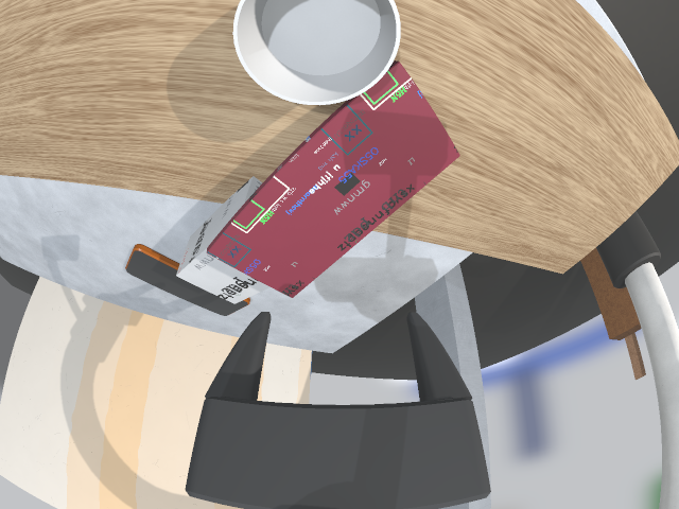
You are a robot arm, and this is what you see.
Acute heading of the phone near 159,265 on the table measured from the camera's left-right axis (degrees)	47°
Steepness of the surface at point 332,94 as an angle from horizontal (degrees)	86°
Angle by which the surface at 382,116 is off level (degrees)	20°
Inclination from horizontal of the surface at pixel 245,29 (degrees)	85°
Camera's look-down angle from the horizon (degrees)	36°
